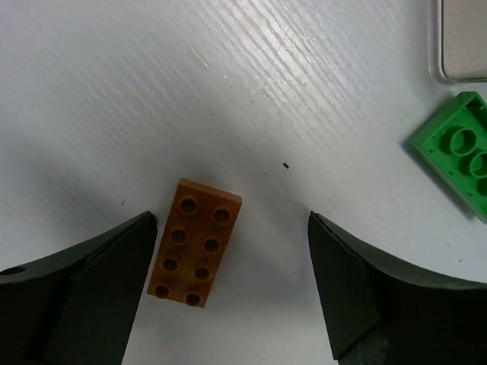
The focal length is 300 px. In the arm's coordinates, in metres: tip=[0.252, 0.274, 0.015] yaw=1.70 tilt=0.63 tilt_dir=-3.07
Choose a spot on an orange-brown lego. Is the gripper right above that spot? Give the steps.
Orange-brown lego: pixel (203, 213)
Where the gripper would land: (231, 220)
Error right in the picture ≈ -0.012 m
Error up in the picture ≈ 0.006 m
Picture right, in the arm's axes = (cos(yaw), sin(yaw)) = (cos(1.70), sin(1.70)) = (-0.129, 0.992)
Picture up, in the arm's axes = (-sin(yaw), cos(yaw)) = (-0.992, -0.129)
Move = error right × picture right + error up × picture up = -0.012 × (-0.129, 0.992) + 0.006 × (-0.992, -0.129) = (-0.004, -0.013) m
Goal = tip + move = (0.252, 0.274) + (-0.004, -0.013) = (0.248, 0.261) m
Length of the move = √((-0.004)² + (-0.013)²) = 0.014 m
Lined up (within 0.02 m)? 0.014 < 0.02, so yes
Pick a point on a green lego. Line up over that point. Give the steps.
Green lego: pixel (450, 142)
Where the gripper would land: (231, 220)
Error right in the picture ≈ 0.101 m
Error up in the picture ≈ 0.040 m
Picture right, in the arm's axes = (cos(yaw), sin(yaw)) = (cos(1.70), sin(1.70)) = (-0.129, 0.992)
Picture up, in the arm's axes = (-sin(yaw), cos(yaw)) = (-0.992, -0.129)
Move = error right × picture right + error up × picture up = 0.101 × (-0.129, 0.992) + 0.040 × (-0.992, -0.129) = (-0.053, 0.095) m
Goal = tip + move = (0.252, 0.274) + (-0.053, 0.095) = (0.199, 0.369) m
Length of the move = √((-0.053)² + 0.095²) = 0.109 m
Lined up already (within 0.02 m)? 0.109 ≥ 0.02, so no
